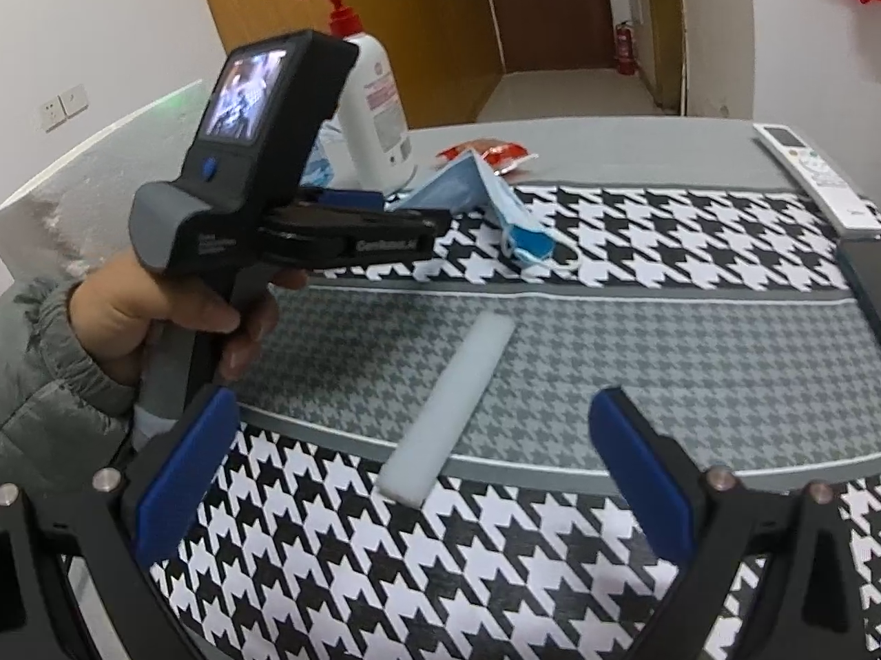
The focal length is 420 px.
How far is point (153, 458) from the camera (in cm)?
7.2
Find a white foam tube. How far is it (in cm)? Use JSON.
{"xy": [412, 469], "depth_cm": 16.2}
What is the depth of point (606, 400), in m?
0.097
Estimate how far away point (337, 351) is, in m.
0.243
